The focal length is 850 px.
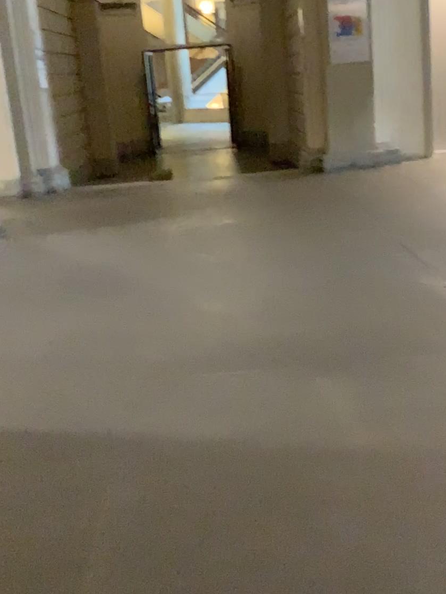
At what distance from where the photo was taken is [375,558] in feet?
7.00

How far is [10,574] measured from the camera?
87.2 inches

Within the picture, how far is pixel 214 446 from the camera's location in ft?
9.44

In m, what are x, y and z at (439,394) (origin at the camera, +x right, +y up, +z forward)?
(0.79, -0.36, 3.10)

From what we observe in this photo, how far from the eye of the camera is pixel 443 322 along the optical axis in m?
3.88

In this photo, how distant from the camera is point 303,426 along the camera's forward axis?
9.70 ft

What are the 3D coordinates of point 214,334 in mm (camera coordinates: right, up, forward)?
(-37, -176, 4007)

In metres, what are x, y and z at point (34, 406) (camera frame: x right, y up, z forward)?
(-0.73, -0.43, 3.35)

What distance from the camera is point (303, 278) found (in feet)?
15.8

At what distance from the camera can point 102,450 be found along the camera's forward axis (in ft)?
9.57

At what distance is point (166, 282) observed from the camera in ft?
16.3

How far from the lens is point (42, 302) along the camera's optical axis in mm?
4782
